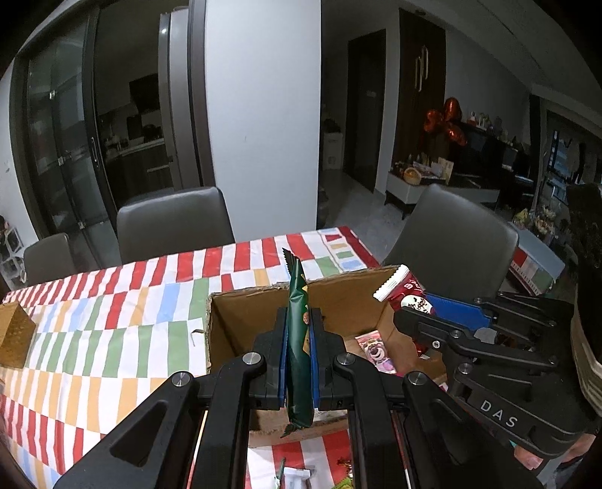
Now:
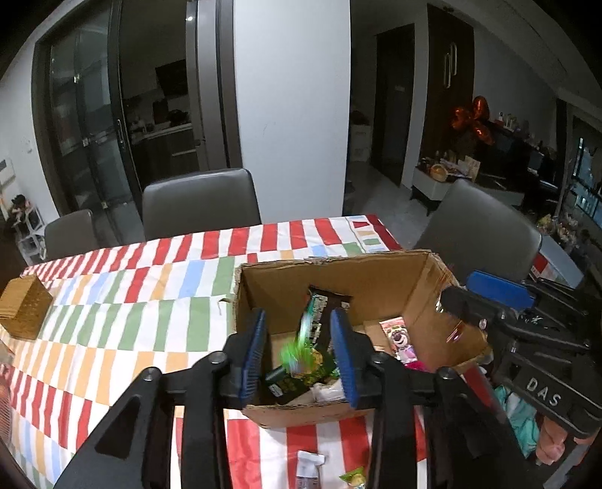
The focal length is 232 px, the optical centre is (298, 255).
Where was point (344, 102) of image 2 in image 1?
[314, 112]
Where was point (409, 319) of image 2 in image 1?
[384, 333]
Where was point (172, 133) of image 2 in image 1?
[146, 149]
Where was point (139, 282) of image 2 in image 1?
[117, 308]
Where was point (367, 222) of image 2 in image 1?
[339, 234]
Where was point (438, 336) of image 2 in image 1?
[412, 350]
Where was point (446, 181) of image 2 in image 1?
[419, 184]
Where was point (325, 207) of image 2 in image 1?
[299, 219]
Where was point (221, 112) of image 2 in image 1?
[192, 128]
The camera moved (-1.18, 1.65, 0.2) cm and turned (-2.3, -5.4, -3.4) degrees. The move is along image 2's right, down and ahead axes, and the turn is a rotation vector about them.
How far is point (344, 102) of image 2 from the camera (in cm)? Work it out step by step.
Same point in image 1: (314, 112)
Lens distortion: too large to triangulate
Depth ≈ 102.1 cm
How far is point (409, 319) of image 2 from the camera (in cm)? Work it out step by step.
Same point in image 1: (384, 333)
Lens distortion: too large to triangulate
Depth ≈ 31.0 cm
